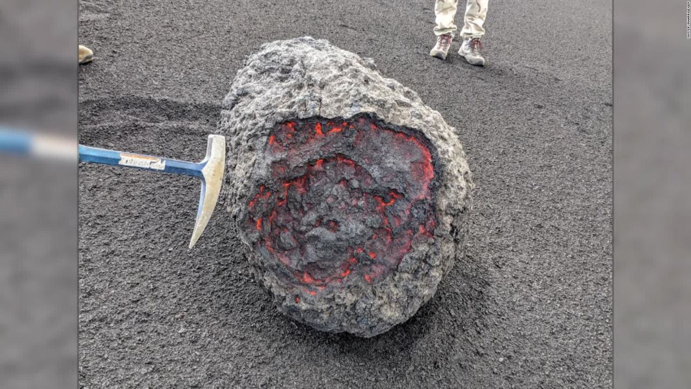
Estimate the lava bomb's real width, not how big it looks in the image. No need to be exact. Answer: About 45cm.
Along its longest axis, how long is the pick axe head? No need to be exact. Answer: About 20cm.
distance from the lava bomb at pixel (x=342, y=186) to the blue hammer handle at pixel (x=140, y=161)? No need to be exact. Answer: About 41cm.
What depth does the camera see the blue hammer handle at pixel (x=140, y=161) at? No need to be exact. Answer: About 95cm.
